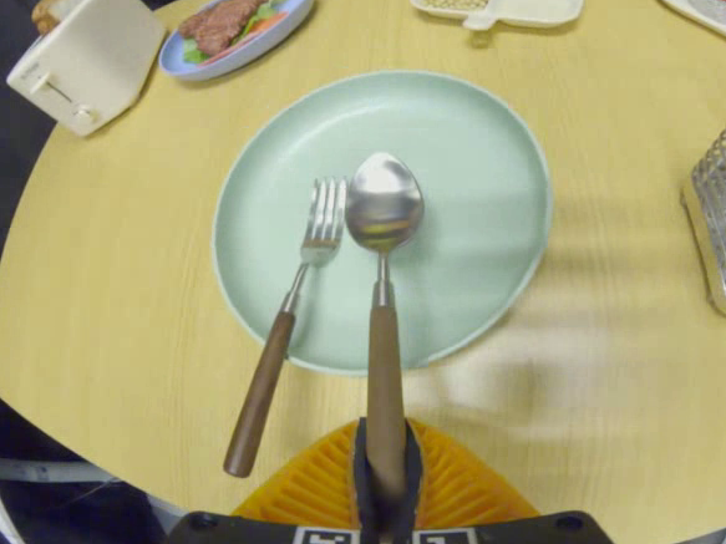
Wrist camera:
Depth-wise, which is further back, the counter at 115,288 or the plate at 463,162? the counter
Does the camera see the spot at 578,211 at a greater distance than the spot at 222,357? no
I need to know: is the spot at 90,171 nearer the camera than the spot at 263,296 is? no
